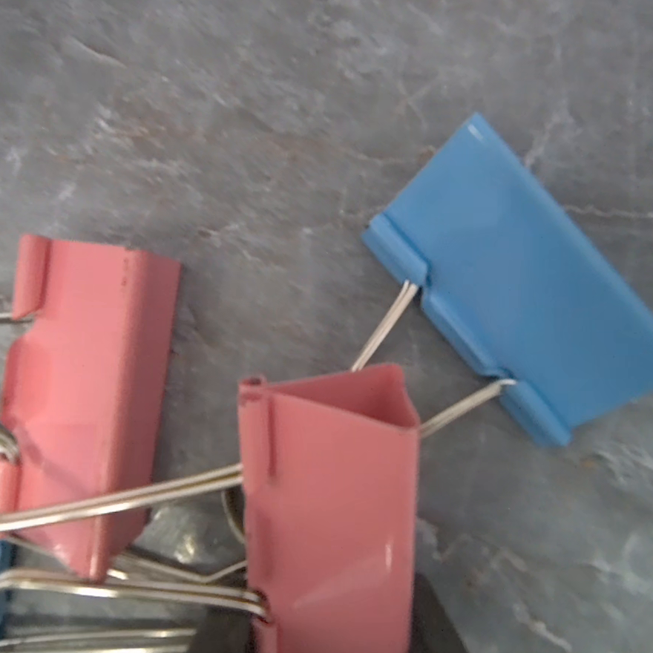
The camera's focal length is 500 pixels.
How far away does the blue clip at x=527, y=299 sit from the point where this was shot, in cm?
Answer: 8.3 cm
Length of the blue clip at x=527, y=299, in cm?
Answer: 4.9 cm
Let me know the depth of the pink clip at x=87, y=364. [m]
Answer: 0.085 m
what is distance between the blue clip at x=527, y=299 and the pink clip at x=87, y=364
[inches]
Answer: 2.9 in
